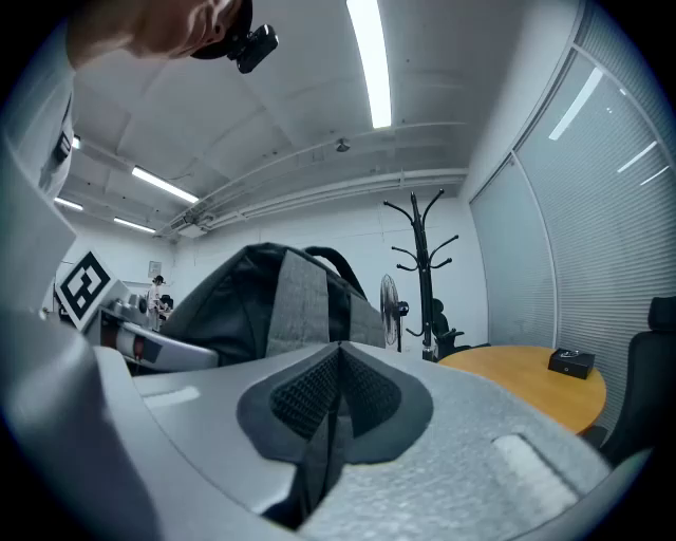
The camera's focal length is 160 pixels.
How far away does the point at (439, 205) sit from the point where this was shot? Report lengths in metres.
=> It's about 2.02 m away.
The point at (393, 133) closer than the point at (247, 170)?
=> Yes
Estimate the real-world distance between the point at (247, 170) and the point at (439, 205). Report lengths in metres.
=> Looks like 3.23 m.
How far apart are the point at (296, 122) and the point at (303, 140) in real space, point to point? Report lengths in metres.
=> 0.31 m
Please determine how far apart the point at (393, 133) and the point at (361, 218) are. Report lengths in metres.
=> approx 1.30 m
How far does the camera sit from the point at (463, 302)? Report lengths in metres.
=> 1.71 m from the camera.
